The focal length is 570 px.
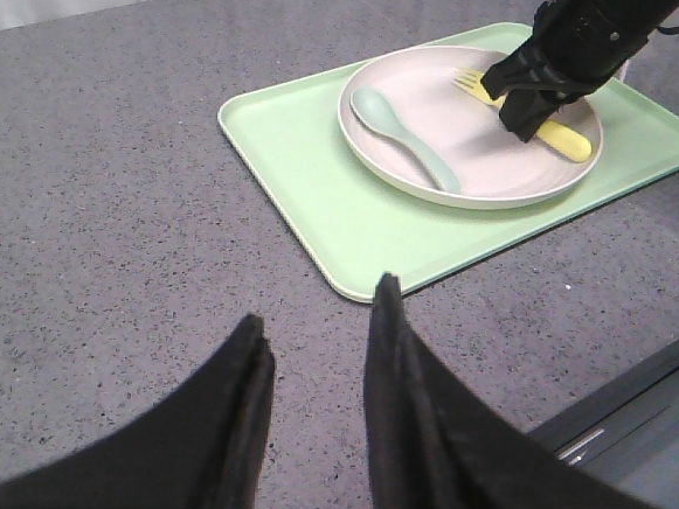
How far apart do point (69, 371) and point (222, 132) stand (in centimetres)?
25.0

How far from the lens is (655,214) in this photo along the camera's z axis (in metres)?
0.455

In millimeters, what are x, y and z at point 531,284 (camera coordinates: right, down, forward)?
(134, 21, 407)

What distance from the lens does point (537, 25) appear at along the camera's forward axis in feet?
1.410

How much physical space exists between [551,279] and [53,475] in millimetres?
391

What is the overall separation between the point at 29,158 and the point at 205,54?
21.8 cm

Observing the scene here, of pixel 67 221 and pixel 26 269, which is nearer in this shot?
pixel 26 269

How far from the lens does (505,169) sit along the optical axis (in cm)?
48.3

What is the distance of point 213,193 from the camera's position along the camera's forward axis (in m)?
0.460

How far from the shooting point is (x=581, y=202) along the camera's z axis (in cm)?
46.1

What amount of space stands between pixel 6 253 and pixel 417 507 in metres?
0.418

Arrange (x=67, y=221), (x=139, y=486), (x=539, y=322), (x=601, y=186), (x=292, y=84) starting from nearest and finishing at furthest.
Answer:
(x=139, y=486) < (x=539, y=322) < (x=67, y=221) < (x=601, y=186) < (x=292, y=84)

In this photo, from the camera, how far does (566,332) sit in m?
0.381

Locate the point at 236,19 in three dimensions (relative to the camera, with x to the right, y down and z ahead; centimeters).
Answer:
(-12.1, -27.7, 66.2)

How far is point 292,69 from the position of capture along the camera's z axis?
1.942 ft

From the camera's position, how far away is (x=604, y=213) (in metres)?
0.455

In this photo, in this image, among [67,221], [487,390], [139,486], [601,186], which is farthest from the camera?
[601,186]

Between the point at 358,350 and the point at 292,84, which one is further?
the point at 292,84

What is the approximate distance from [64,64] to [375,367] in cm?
59.1

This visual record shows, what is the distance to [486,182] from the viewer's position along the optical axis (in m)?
0.472

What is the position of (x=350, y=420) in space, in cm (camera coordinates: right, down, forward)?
(0.6, 9.6, 33.8)

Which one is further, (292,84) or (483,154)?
(292,84)

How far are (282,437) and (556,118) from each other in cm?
37.2
